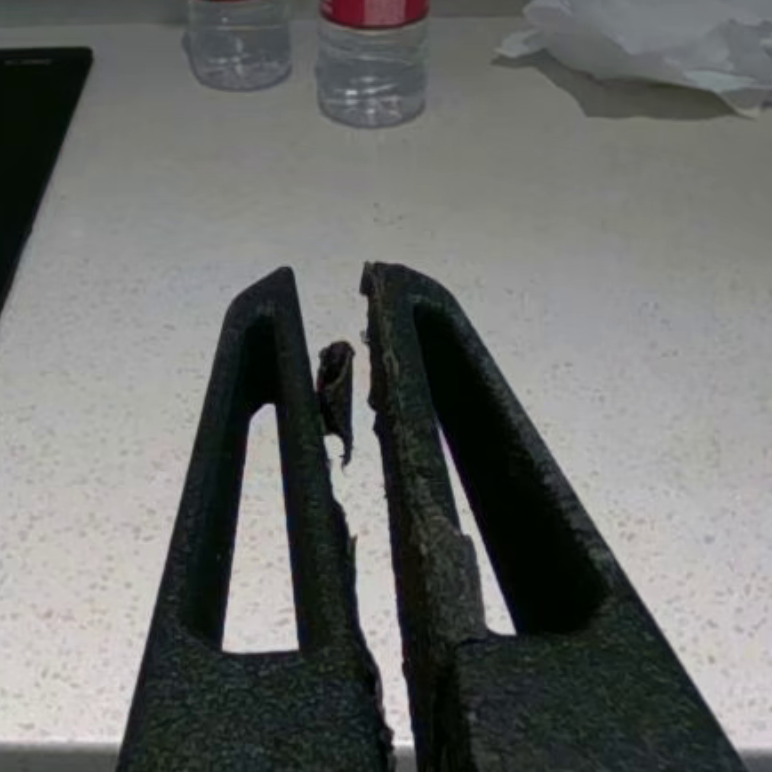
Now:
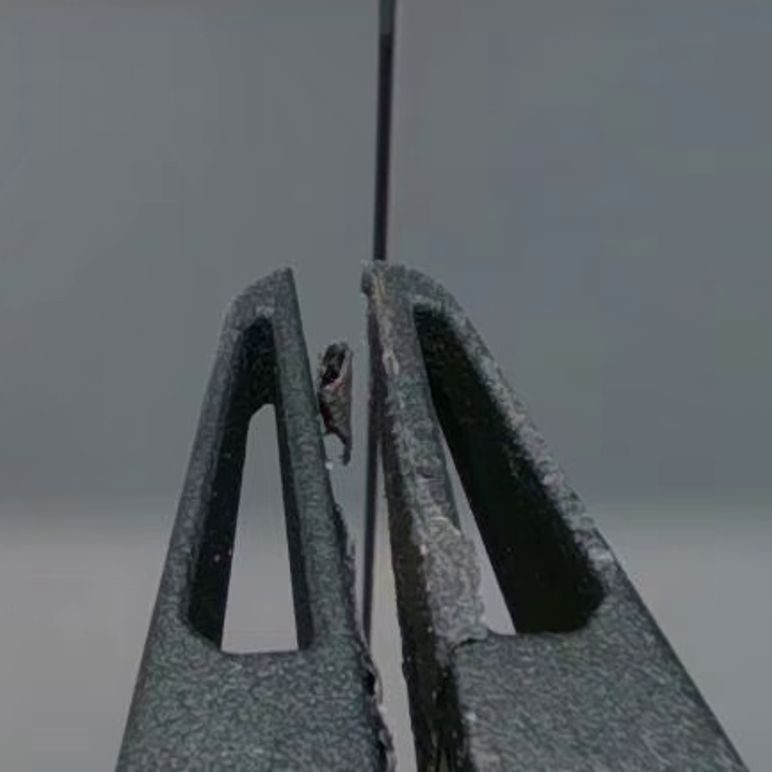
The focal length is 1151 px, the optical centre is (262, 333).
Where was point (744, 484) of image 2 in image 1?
out of view
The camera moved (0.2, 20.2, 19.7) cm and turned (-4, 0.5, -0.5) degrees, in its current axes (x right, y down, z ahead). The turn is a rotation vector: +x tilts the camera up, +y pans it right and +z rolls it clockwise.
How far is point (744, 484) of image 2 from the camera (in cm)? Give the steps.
Same point in image 1: out of view, so can't triangulate
Depth by eye ~ 29.2 cm
